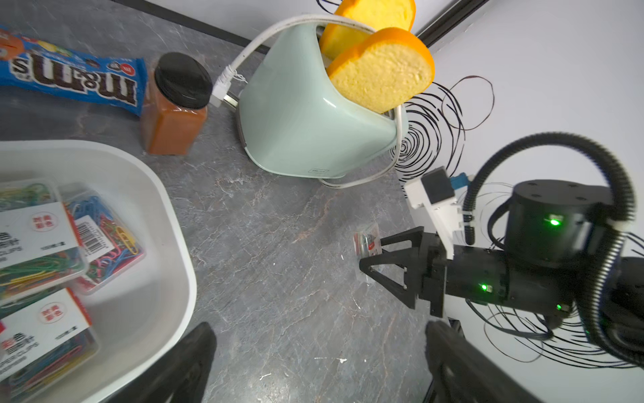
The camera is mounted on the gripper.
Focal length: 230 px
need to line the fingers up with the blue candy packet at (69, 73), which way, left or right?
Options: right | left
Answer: left
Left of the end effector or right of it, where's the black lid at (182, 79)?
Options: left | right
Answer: left
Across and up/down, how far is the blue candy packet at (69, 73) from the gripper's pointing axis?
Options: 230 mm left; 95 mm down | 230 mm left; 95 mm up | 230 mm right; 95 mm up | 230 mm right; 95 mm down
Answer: 230 mm left; 95 mm up
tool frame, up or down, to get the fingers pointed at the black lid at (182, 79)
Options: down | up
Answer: up
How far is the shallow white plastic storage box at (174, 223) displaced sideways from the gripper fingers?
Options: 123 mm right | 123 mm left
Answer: 123 mm left
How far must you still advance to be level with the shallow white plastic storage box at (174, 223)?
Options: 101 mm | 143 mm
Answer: 101 mm
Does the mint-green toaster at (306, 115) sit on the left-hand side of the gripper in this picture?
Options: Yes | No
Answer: Yes
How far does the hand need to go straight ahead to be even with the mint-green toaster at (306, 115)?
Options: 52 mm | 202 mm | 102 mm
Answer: 202 mm
